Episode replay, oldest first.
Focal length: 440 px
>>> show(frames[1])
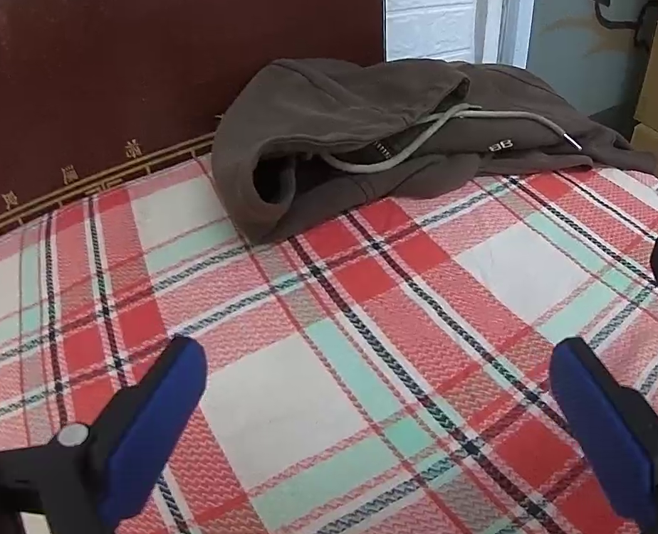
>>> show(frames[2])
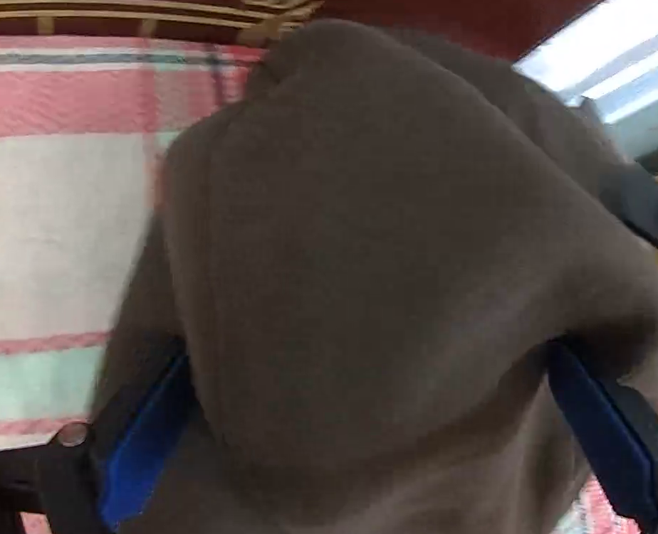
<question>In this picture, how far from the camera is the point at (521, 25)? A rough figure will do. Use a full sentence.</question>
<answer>From the lens, the point at (521, 25) is about 9 in away.</answer>
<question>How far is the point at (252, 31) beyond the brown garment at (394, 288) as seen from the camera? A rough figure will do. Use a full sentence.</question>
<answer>Compared with the brown garment at (394, 288), the point at (252, 31) is farther from the lens by 4 in.</answer>
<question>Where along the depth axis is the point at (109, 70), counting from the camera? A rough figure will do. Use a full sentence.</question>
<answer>From the look of it, the point at (109, 70) is 6 in from the camera.</answer>
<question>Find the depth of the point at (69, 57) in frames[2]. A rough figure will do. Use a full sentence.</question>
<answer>The camera's distance to the point at (69, 57) in frames[2] comes out to 6 in.</answer>
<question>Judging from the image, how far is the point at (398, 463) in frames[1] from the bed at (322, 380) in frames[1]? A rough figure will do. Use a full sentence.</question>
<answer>The actual distance between the point at (398, 463) in frames[1] and the bed at (322, 380) in frames[1] is close to 3 in.</answer>
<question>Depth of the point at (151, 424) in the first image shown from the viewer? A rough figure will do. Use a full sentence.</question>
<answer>The distance between the lens and the point at (151, 424) in the first image shown is 3 in.</answer>
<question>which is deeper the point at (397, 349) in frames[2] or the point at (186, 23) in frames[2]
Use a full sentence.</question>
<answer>Checking the point at (397, 349) in frames[2] against the point at (186, 23) in frames[2], the farther from the camera turns out to be the point at (186, 23) in frames[2].</answer>
